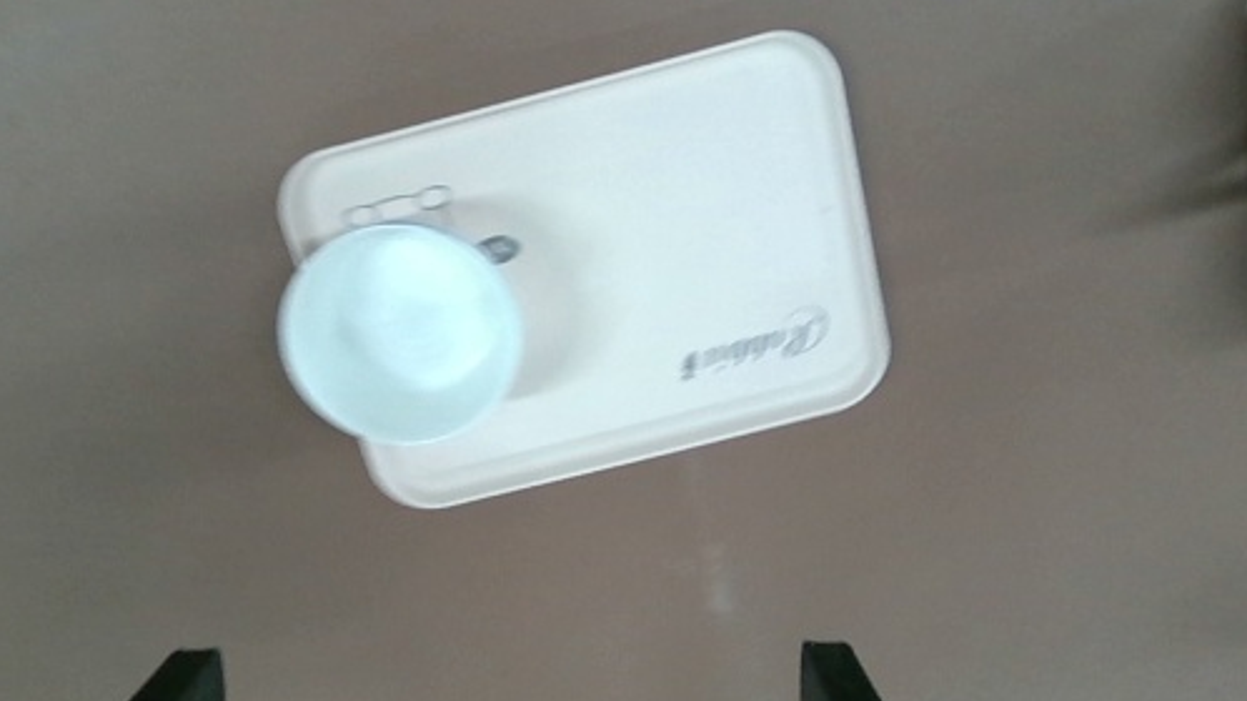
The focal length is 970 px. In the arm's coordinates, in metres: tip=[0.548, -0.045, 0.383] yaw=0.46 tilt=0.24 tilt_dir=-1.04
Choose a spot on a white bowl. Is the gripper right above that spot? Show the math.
White bowl: at (401, 321)
Going straight down, the gripper lands at: (546, 186)
Offset right in the image: about -0.080 m
Offset up in the image: about -0.070 m
Image right, in the arm's axes = (cos(yaw), sin(yaw)) = (cos(0.46), sin(0.46)) = (0.896, 0.444)
Image up, in the arm's axes = (-sin(yaw), cos(yaw)) = (-0.444, 0.896)
Move = offset right * image right + offset up * image up = -0.080 * (0.896, 0.444) + (-0.070) * (-0.444, 0.896) = (-0.041, -0.098) m
New position = tip + move = (0.548, -0.045) + (-0.041, -0.098) = (0.507, -0.143) m
Distance to move = sqrt((-0.041)^2 + (-0.098)^2) = 0.106 m
Lined up (within 0.02 m)? 0.106 >= 0.02, so no
